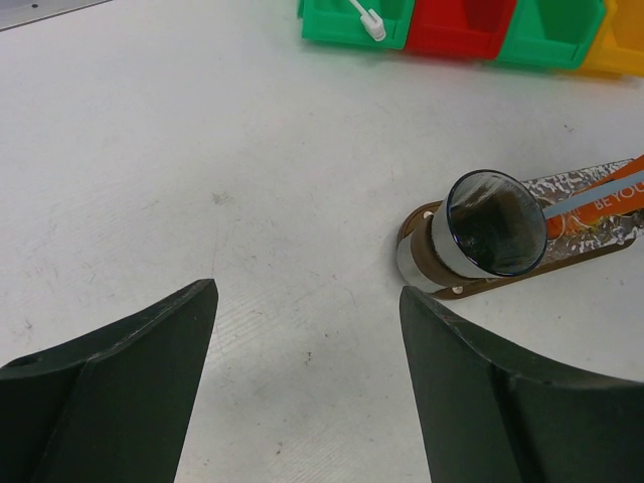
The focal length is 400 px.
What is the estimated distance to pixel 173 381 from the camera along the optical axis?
0.110m

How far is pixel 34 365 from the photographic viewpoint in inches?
2.77

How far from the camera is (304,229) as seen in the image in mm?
398

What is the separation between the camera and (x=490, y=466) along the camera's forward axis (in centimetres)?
7.3

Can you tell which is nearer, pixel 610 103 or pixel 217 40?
pixel 217 40

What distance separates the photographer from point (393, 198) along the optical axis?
1.408 feet

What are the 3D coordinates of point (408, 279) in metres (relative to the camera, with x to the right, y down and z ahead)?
(0.083, 0.031, 0.372)

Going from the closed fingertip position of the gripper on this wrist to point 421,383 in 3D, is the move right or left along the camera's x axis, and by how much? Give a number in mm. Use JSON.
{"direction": "right", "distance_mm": 36}

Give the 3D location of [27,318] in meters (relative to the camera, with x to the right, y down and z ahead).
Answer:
(-0.244, 0.060, 0.326)

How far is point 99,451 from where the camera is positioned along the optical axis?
2.92 inches

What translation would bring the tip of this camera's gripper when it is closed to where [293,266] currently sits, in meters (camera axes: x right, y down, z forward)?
(-0.021, 0.002, 0.236)

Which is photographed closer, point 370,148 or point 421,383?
point 421,383

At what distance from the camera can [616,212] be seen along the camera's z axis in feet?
1.093

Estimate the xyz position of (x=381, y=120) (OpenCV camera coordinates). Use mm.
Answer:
(71, -145, 455)

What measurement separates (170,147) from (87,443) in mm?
366

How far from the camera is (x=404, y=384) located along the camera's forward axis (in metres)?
0.375

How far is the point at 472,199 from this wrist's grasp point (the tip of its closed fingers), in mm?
224

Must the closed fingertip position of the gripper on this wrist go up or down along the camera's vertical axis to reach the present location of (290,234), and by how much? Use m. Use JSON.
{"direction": "up", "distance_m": 0.028}

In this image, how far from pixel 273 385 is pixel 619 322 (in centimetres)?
39.5

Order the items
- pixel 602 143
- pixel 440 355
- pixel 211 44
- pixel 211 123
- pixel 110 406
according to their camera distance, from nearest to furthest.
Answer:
1. pixel 110 406
2. pixel 440 355
3. pixel 211 123
4. pixel 211 44
5. pixel 602 143

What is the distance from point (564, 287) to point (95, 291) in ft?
1.580

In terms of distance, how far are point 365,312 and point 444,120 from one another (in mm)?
254

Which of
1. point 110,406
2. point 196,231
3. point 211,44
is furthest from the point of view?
point 211,44

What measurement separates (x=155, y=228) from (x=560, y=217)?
1.215 feet

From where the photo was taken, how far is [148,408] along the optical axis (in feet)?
0.310

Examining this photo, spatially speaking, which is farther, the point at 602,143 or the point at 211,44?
the point at 602,143

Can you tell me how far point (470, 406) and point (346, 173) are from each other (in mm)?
362
